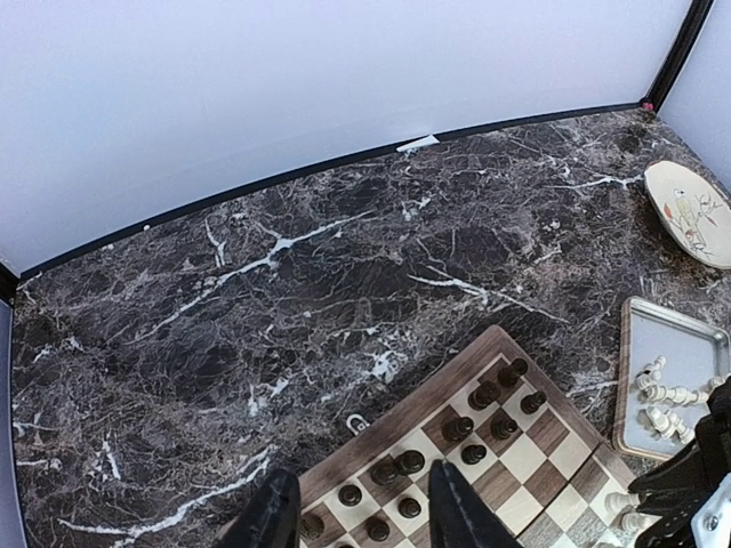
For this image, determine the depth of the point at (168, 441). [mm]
295 millimetres.

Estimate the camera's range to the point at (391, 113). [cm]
46.1 centimetres.

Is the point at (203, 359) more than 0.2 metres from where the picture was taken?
Yes.

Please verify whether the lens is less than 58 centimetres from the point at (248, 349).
Yes.

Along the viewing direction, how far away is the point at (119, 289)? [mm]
373 millimetres.

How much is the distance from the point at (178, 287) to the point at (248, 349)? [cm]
10.6 centimetres.

